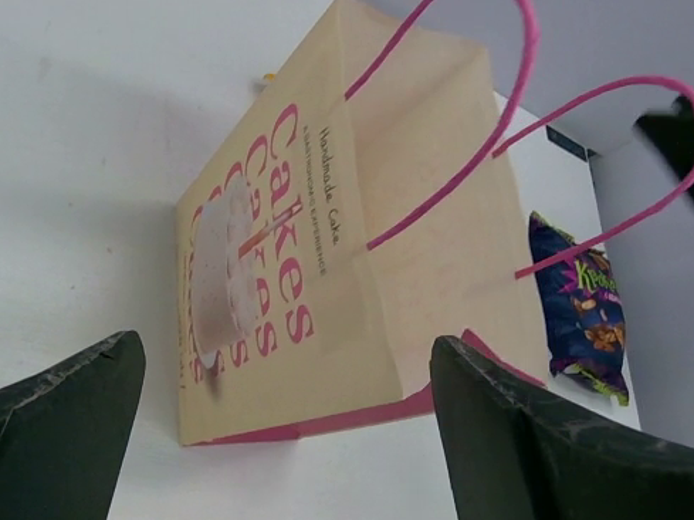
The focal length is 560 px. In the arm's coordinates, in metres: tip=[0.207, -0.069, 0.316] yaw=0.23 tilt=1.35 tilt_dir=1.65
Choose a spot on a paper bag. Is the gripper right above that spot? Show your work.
Paper bag: pixel (332, 355)
Where the gripper would land: (52, 458)
Gap right in the image ≈ 0.075 m
Gap up in the image ≈ 0.029 m
Image right, in the arm's axes = (cos(yaw), sin(yaw)) = (cos(0.23), sin(0.23)) = (0.974, 0.228)
Image up, in the arm's axes = (-sin(yaw), cos(yaw)) = (-0.228, 0.974)
Move = gap right × image right + gap up × image up = 0.075 × (0.974, 0.228) + 0.029 × (-0.228, 0.974) = (0.066, 0.045) m
Goal = tip + move = (0.207, -0.069) + (0.066, 0.045) = (0.273, -0.024) m
Length of the move = √(0.066² + 0.045²) = 0.080 m
Lined up (within 0.02 m)? 0.080 ≥ 0.02, so no
